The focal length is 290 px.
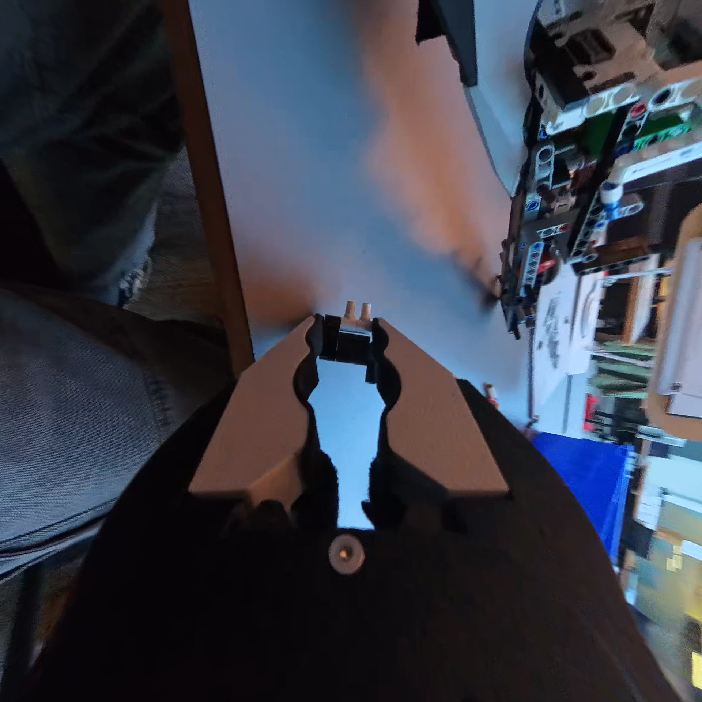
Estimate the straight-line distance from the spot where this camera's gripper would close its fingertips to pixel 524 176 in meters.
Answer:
0.118

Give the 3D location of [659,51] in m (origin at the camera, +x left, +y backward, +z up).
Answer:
(-0.128, -0.122, 0.125)

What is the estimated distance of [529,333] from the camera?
37.6cm

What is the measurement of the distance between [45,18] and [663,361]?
0.748 meters

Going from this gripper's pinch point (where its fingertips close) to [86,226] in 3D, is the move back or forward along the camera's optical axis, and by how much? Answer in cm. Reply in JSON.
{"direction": "forward", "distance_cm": 22.4}

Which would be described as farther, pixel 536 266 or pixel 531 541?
pixel 536 266

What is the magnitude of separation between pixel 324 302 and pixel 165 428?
8.86 inches

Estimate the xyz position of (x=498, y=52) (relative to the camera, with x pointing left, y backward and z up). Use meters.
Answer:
(-0.057, -0.115, 0.116)

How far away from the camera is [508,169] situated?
5.97 inches

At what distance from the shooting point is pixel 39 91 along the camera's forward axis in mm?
239

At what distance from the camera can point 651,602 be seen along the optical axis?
4.493 metres

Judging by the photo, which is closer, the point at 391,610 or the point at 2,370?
the point at 391,610

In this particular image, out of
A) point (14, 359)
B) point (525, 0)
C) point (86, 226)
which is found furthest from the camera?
point (86, 226)

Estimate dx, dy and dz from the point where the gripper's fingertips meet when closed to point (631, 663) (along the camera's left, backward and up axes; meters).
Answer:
(-0.040, 0.111, -0.059)

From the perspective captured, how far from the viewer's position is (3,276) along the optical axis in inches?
10.87

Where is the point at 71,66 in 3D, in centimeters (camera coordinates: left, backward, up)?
(23.2, -24.4, 23.6)

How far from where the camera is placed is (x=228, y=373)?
35.3 cm

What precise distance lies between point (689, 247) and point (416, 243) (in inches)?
18.26

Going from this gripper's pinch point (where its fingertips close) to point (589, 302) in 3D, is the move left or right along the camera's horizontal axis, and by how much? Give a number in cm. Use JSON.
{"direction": "right", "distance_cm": 44.0}

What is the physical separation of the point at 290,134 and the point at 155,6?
29.7 cm

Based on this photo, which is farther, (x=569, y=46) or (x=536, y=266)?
(x=536, y=266)

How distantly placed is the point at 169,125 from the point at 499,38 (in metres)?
0.384

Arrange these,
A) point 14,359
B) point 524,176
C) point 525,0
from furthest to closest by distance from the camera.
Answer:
point 14,359 > point 524,176 > point 525,0

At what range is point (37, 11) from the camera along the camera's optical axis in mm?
211

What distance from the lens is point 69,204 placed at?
34.8 centimetres

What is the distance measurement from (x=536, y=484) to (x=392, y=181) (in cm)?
17.3

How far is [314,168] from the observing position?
14.1 cm
